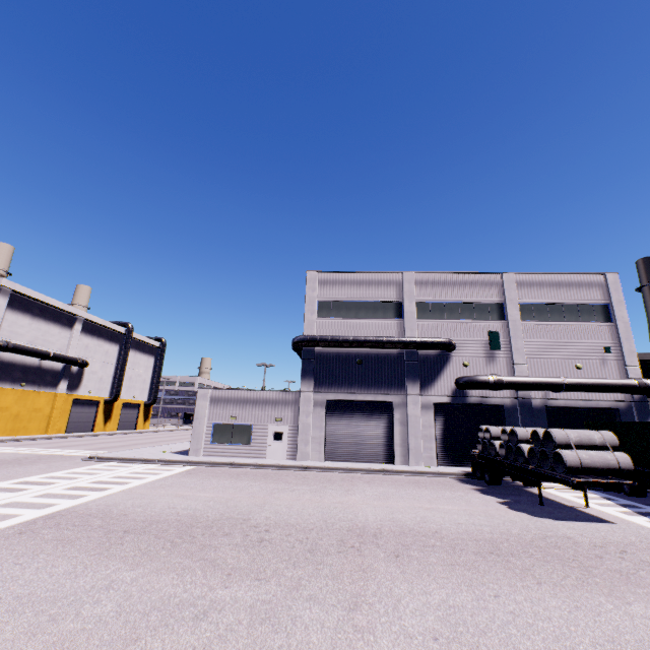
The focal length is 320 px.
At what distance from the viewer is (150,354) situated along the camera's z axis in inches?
2367

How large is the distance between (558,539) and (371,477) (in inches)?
419

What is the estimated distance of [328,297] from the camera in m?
27.0

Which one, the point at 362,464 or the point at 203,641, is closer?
the point at 203,641

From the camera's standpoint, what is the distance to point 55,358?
38.6 metres

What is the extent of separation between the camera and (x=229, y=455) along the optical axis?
2395 centimetres

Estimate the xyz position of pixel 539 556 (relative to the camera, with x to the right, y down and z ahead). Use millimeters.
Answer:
(5592, 6015, 8461)

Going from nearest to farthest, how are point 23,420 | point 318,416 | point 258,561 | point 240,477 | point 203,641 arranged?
1. point 203,641
2. point 258,561
3. point 240,477
4. point 318,416
5. point 23,420

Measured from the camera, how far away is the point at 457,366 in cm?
2483

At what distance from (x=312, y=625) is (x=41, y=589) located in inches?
203

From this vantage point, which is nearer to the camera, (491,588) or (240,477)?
(491,588)

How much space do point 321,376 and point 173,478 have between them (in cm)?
1200

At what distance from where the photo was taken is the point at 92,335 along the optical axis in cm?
4628

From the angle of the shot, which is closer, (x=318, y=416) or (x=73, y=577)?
(x=73, y=577)

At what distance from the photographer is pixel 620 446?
17.6 m

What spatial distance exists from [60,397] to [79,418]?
5595 millimetres

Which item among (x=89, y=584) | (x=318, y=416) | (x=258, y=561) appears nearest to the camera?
(x=89, y=584)

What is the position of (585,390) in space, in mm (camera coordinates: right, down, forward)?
(18098, 4551, 22578)

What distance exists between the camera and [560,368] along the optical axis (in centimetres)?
2436

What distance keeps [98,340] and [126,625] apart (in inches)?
2035

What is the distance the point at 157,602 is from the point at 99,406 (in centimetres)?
5206

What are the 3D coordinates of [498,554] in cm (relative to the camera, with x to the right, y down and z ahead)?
(452, 598, 849)

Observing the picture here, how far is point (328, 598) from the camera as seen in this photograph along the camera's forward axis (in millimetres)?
6098
